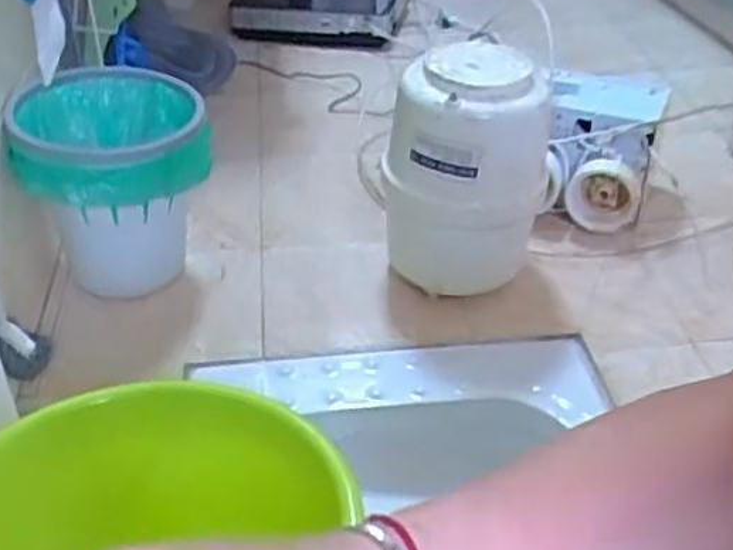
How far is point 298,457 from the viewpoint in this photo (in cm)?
67.1

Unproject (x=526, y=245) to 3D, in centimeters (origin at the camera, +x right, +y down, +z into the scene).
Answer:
(24.4, -4.4, 133.4)

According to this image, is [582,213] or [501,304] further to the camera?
[582,213]

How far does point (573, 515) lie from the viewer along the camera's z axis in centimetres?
32.7

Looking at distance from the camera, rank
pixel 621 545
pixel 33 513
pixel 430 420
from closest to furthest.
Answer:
pixel 621 545 → pixel 33 513 → pixel 430 420

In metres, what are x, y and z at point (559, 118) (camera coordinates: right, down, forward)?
(0.308, -0.250, 1.395)

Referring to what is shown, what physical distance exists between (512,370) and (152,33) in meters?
0.989

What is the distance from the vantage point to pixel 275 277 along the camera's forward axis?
4.417 feet

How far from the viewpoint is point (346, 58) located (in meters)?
1.943

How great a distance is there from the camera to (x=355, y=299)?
4.467 feet

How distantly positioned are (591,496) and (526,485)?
1.07 inches

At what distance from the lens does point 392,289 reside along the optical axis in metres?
1.274

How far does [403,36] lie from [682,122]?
2.598 ft

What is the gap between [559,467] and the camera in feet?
1.103

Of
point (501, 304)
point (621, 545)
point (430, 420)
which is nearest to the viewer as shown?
point (621, 545)

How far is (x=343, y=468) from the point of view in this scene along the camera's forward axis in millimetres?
660

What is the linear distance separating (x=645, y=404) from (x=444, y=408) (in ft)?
2.604

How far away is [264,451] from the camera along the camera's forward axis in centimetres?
67.1

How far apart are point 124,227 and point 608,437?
934 millimetres

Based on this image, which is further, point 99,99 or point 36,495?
point 99,99

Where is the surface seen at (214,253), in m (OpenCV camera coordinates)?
(-0.239, -0.035, 1.380)

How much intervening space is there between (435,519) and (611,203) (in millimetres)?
1200

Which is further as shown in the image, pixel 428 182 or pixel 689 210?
pixel 689 210
